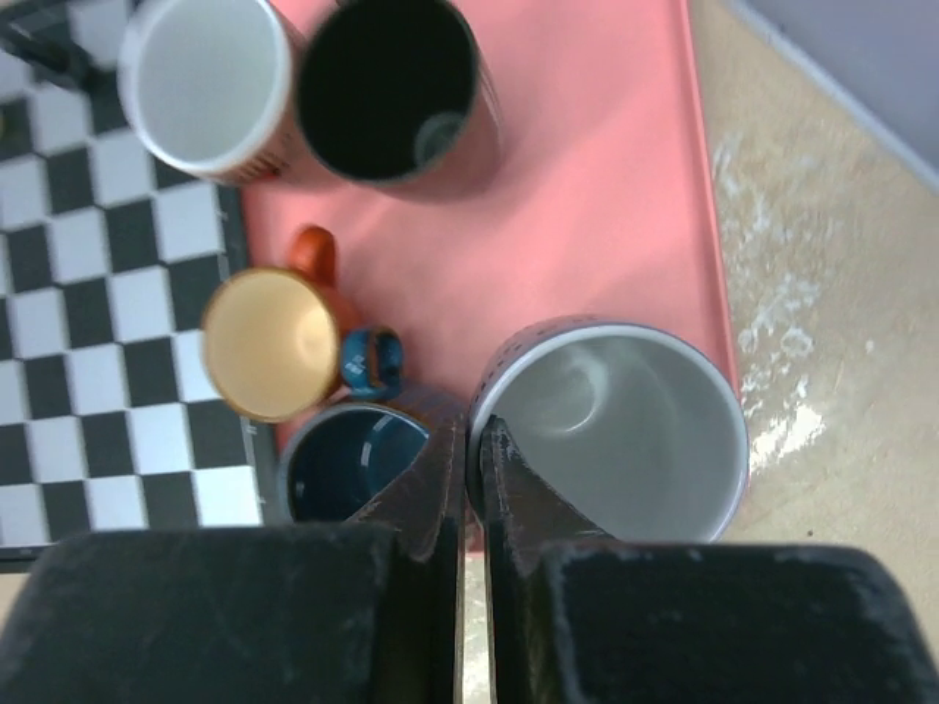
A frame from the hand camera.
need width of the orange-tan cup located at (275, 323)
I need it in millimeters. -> 66mm
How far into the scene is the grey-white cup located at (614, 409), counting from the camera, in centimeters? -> 18.0cm
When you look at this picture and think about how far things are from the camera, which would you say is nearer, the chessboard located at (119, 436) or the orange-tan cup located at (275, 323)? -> the orange-tan cup
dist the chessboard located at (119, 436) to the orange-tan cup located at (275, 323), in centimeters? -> 13.9cm
